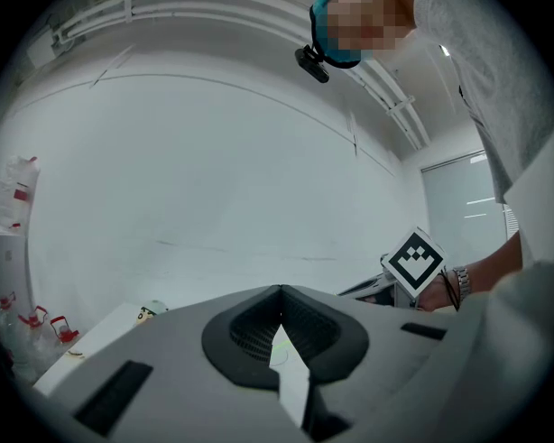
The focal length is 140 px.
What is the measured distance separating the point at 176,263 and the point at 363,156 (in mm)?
1711

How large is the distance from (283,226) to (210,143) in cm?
60.8

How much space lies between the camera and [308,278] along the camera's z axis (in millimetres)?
781

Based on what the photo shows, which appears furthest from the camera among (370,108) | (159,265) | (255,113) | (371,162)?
(370,108)

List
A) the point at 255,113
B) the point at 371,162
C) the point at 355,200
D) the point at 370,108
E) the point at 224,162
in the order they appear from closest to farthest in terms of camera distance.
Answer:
the point at 224,162, the point at 255,113, the point at 355,200, the point at 371,162, the point at 370,108

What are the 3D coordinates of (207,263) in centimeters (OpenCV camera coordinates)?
(-32.4, 19.7, 58.0)

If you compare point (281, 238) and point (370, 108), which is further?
point (370, 108)

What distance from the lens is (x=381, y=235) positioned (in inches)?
45.57

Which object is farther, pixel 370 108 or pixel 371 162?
pixel 370 108

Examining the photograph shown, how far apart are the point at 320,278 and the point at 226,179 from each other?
807 mm

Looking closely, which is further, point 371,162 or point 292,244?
point 371,162

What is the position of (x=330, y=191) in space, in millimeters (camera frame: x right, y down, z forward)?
(384, -214, 924)

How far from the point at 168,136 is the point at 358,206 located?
140.1 centimetres

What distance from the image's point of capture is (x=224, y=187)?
64.7cm

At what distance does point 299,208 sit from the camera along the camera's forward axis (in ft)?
2.640

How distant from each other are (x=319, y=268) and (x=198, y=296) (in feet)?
2.288

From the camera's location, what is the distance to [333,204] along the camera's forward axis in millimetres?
921

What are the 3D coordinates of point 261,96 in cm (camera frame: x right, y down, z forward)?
(-12.1, -92.1, 78.5)

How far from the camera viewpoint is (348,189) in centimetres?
100.9

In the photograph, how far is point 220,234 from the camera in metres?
0.620

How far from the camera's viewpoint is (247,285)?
638 mm

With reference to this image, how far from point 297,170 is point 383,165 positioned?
1351 millimetres

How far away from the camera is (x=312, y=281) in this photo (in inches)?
31.13
